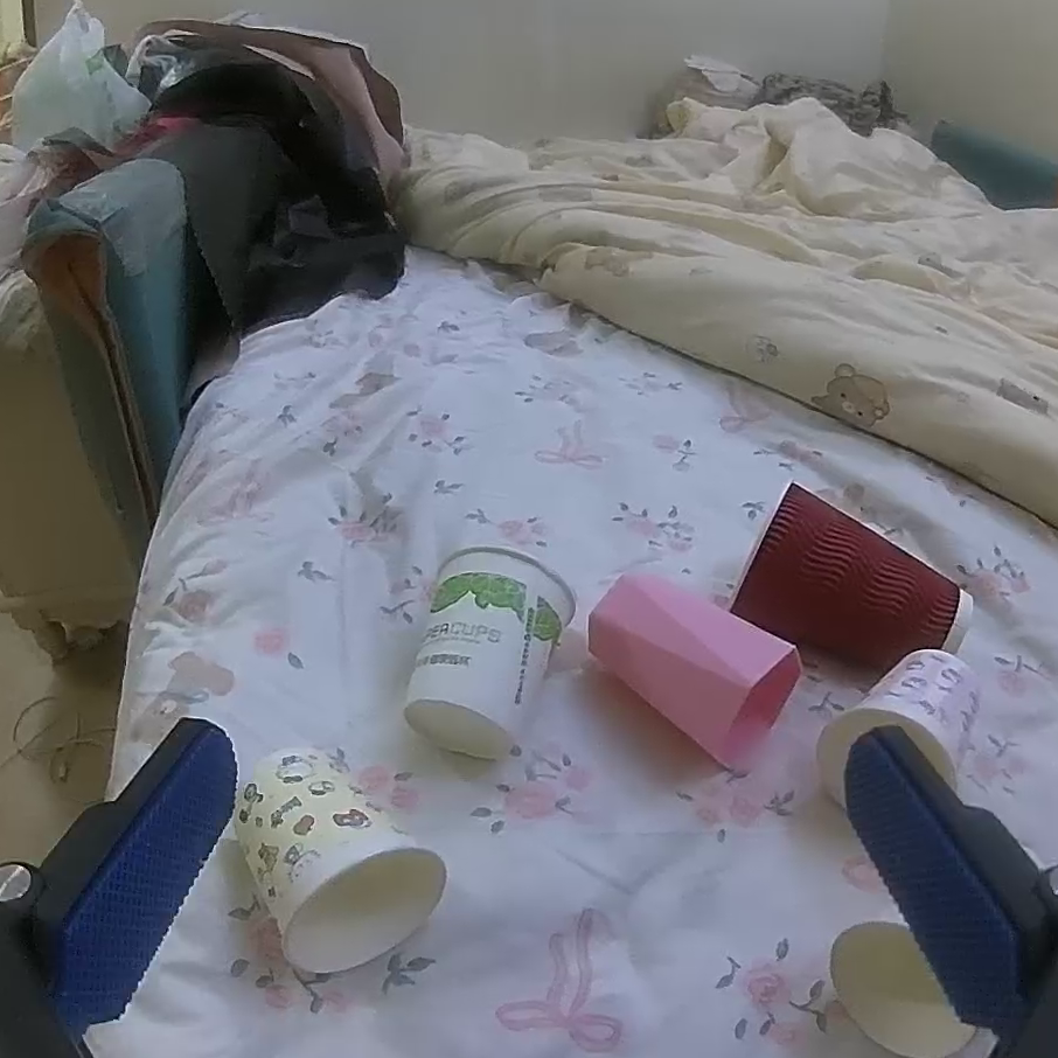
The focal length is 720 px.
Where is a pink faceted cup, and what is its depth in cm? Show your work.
Location: (691, 667)
Opposite edges: (655, 711), (721, 607)
Size in the image = sqrt((721 - 655)^2 + (711 - 607)^2) = 123 px
True size: about 5.7 cm
Distance from the camera = focal length * true size / size in the image = 720 * 5.7 / 123 = 33.4 cm
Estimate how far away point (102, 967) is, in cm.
6.3
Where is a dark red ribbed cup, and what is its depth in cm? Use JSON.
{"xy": [849, 579], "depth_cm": 34.9}
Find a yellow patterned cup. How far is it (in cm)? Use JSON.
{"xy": [329, 865], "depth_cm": 20.8}
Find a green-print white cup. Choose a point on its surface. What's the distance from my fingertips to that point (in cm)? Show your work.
Where the fingertips would meet: pixel (537, 711), depth: about 13.1 cm
Green-print white cup: pixel (489, 648), depth: about 30.6 cm
Ahead = object depth - fingertip depth = 30.6 - 13.1 = 17.5 cm
Right of the fingertips: about -2.1 cm
Down from the fingertips: about 1.9 cm
Straight-line distance = sqrt(ahead^2 + right^2 + down^2) = sqrt(17.5^2 + (-2.1)^2 + 1.9^2) = 17.7 cm
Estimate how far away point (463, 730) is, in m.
0.304
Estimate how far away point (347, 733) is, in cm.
32.7
